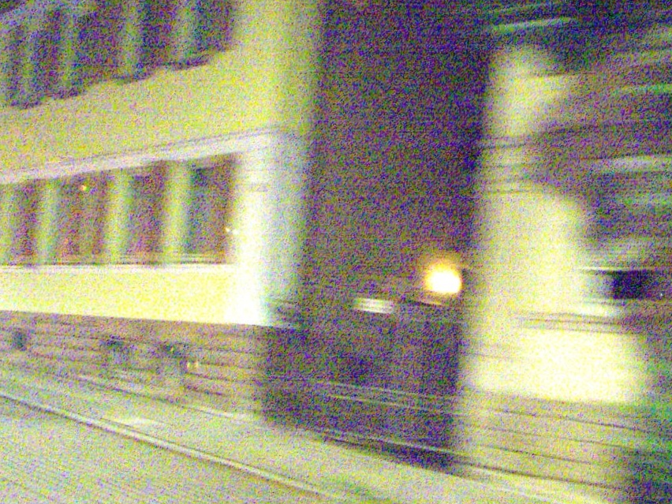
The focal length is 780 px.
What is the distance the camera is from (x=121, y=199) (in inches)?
566

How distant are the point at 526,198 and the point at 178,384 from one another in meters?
6.29

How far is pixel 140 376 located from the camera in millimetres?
13016

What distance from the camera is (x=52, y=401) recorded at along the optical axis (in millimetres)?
11883

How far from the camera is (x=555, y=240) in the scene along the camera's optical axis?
790 centimetres

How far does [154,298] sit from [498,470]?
274 inches

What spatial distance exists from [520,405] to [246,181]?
5.63m

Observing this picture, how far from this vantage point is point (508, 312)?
8189mm

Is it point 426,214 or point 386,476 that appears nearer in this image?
point 386,476

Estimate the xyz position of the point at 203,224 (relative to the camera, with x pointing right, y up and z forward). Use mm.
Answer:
(-2035, 384, 13282)

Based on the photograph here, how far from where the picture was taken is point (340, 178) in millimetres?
12346

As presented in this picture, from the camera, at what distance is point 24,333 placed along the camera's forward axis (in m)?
15.9

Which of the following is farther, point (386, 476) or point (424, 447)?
point (424, 447)

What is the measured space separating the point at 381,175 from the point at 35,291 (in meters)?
7.13

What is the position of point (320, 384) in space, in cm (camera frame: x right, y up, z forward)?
(-19, -166, 1029)

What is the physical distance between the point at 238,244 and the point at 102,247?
3.51 m

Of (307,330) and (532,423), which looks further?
(307,330)

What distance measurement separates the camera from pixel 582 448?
722 centimetres

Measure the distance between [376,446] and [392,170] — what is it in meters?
4.93

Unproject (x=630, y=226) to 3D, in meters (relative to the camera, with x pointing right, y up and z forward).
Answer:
(2.90, 0.27, 7.43)

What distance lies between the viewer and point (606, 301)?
8.46 meters

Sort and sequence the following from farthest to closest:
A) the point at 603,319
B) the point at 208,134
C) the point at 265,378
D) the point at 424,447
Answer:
the point at 208,134 > the point at 265,378 > the point at 424,447 > the point at 603,319

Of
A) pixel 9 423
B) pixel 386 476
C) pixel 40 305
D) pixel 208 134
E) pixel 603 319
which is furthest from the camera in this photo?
pixel 40 305
